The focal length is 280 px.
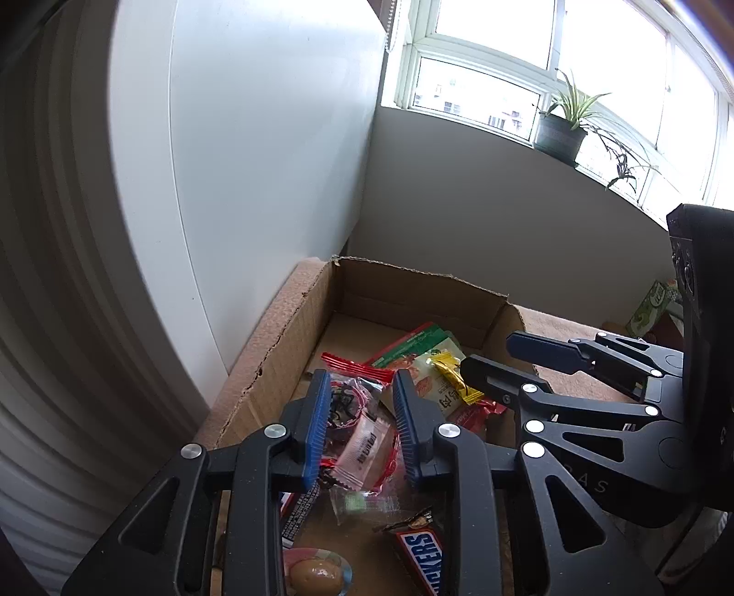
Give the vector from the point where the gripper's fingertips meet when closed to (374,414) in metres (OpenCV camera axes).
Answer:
(0.009, 0.036, 0.041)

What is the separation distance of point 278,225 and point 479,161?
1.870 feet

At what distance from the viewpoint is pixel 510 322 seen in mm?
216

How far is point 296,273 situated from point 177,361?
0.203m

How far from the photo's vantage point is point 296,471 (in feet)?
0.212

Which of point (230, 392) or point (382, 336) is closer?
point (230, 392)

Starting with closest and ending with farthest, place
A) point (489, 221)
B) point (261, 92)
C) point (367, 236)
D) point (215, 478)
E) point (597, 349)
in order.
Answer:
point (215, 478) < point (597, 349) < point (261, 92) < point (489, 221) < point (367, 236)

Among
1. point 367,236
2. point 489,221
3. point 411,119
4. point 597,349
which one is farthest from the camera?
point 367,236

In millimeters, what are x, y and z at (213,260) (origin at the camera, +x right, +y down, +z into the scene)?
(-99, -30, 168)

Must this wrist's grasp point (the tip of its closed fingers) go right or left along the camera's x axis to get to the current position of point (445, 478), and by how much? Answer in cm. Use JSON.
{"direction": "right", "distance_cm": 2.4}

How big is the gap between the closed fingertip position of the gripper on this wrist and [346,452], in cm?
5.5

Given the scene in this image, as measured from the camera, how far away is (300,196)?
300 mm

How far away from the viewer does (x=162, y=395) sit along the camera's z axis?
20.2cm

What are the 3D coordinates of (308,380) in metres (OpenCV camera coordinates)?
(-0.041, 0.059, 0.210)

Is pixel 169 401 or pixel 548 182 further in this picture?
pixel 548 182

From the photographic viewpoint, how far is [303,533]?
12.0cm

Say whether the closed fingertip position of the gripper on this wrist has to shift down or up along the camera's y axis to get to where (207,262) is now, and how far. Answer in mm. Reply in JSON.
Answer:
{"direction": "up", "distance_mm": 62}

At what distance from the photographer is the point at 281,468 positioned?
6.4cm

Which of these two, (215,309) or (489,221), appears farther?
(489,221)

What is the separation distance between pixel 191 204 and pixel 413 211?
65.7 centimetres

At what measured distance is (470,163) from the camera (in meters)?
0.601

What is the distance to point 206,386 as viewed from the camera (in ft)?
0.563

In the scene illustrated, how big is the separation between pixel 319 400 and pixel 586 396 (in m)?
0.300

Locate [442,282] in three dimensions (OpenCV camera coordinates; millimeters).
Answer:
(69, -19, 234)

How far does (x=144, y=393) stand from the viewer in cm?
21.8

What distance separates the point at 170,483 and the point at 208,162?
15.8 cm

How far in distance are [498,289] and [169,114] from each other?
880 mm
